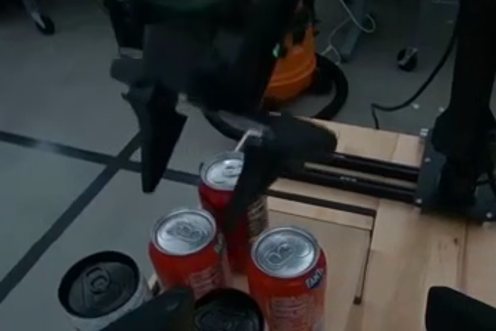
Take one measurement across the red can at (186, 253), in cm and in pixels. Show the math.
Real size: about 5.6 cm
Endpoints: (155, 267), (221, 239)
Size in the image = sqrt((221 - 155)^2 + (267 - 239)^2) = 72 px
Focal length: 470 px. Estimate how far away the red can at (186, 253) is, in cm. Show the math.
Distance from the camera = focal length * real size / size in the image = 470 * 5.6 / 72 = 36.6 cm
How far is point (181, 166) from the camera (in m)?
2.198
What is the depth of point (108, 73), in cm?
278.7
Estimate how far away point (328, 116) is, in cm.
237.4
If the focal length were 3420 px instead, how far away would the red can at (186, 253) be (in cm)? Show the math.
Distance from the camera = focal length * real size / size in the image = 3420 * 5.6 / 72 = 266.0 cm
